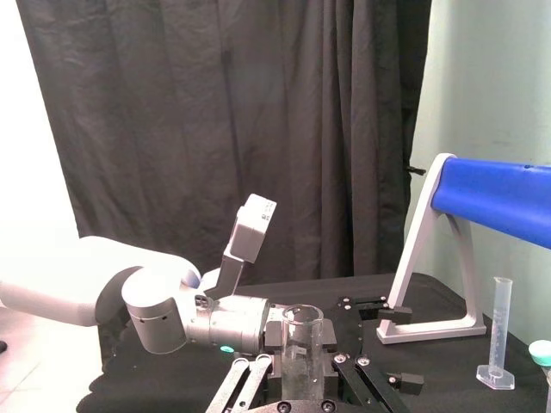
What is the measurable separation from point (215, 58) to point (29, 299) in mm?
957

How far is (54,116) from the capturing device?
123.3 centimetres

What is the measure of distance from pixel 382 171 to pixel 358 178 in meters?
0.061

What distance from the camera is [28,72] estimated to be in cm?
130.9

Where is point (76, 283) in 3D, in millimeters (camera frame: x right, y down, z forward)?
(-219, 77, 363)

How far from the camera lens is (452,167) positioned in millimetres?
437

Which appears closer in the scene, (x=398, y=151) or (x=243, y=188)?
(x=398, y=151)

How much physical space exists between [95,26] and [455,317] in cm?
135.6

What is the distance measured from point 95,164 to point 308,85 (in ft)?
2.724

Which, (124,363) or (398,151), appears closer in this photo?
(124,363)

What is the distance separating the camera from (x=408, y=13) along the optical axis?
0.947m

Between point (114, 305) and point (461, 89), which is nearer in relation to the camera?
point (114, 305)

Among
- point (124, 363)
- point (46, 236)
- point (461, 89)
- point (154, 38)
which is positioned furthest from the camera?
point (46, 236)

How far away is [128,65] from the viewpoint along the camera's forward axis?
1156mm

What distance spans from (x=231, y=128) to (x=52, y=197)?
0.879 metres

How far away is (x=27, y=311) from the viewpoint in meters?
0.373

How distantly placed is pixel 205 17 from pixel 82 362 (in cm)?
148.7

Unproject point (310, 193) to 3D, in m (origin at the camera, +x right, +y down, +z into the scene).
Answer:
(0.100, -0.060, 1.086)

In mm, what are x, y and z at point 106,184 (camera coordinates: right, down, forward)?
(-648, -103, 1266)

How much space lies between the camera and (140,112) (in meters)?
1.188

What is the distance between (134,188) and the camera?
4.118ft

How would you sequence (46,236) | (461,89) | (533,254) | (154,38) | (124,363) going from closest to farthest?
(124,363) < (533,254) < (461,89) < (154,38) < (46,236)

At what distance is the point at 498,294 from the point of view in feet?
1.308
